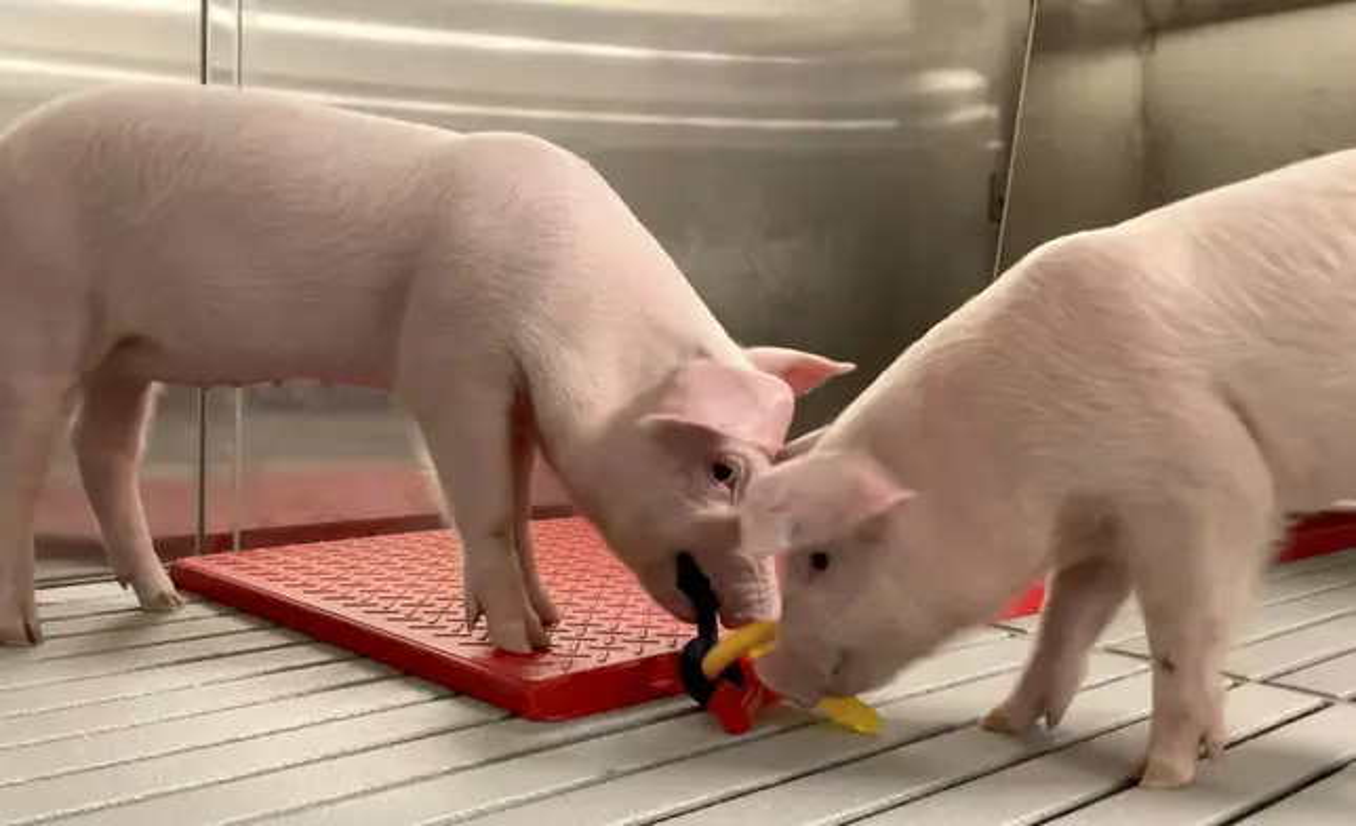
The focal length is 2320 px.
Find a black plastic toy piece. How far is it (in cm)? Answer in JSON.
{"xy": [704, 633], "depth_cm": 243.9}
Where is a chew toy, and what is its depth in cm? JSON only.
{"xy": [735, 666], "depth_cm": 235.7}
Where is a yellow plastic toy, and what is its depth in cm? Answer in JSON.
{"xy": [763, 645], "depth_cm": 236.6}
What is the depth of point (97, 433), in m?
2.843
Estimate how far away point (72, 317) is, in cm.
259.6
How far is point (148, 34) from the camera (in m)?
3.194
